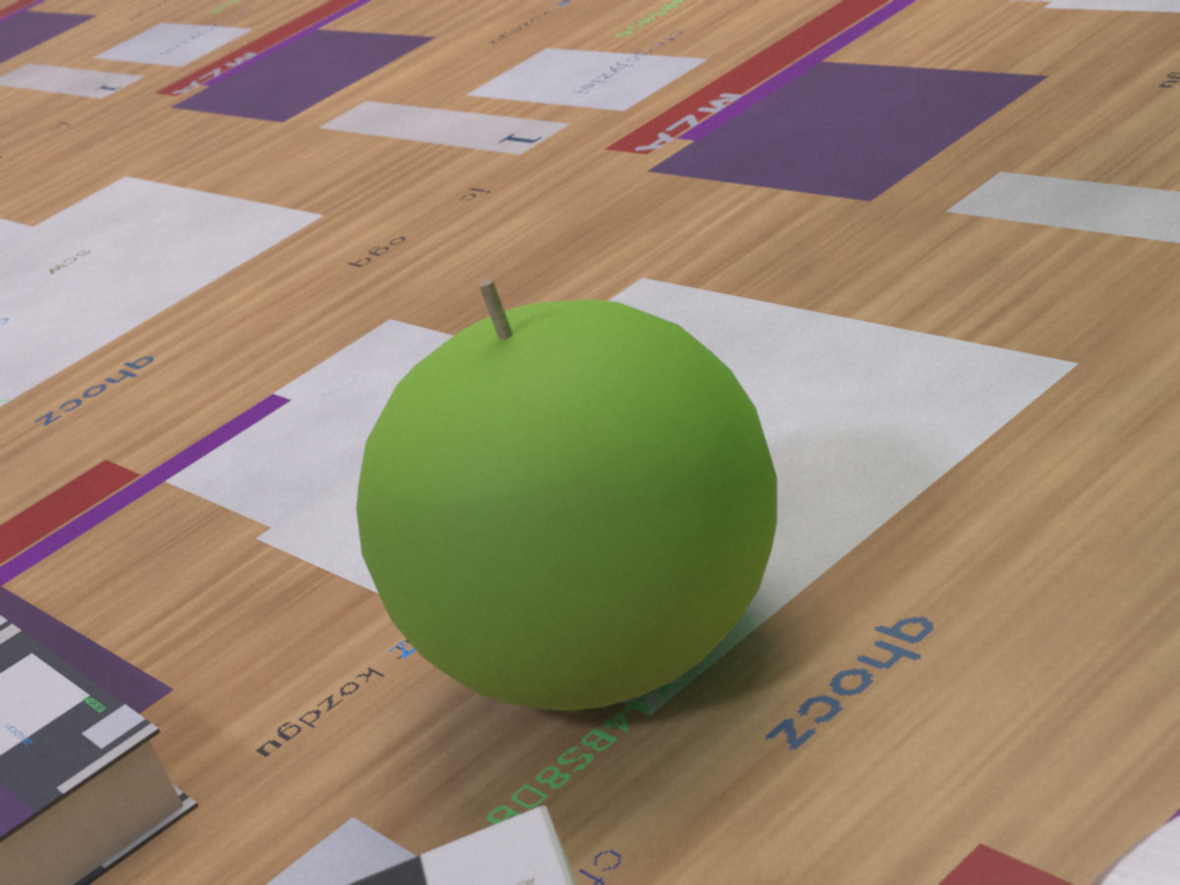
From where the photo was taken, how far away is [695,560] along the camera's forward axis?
12.46 inches

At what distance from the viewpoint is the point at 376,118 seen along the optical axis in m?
0.682

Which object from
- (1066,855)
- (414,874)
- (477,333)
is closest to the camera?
(414,874)

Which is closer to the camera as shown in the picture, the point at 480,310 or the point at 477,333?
the point at 477,333

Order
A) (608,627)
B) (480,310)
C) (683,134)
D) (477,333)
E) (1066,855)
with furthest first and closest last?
(683,134) > (480,310) > (477,333) > (608,627) > (1066,855)

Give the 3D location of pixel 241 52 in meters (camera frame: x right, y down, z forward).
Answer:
(-0.142, -0.159, 0.815)

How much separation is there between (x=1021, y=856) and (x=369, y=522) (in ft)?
0.382

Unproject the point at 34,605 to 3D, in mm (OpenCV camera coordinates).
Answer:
(-124, 36, 448)

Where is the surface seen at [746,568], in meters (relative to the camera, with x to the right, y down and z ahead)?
(0.026, 0.021, 0.327)

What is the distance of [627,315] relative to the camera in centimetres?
33.4

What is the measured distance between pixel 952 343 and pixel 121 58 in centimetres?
54.9

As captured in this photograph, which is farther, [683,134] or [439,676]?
[683,134]

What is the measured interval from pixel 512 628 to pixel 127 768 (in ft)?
0.270

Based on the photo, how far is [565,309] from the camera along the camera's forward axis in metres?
0.335

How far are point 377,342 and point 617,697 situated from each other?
0.205m

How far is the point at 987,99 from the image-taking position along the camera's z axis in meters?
0.530

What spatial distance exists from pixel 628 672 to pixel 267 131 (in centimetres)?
43.0

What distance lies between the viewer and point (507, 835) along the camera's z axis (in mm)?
263

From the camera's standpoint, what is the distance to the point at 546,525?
12.16 inches

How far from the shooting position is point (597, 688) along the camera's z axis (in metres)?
0.325

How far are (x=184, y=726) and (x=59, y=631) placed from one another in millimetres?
63

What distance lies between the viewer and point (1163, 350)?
39.3 cm
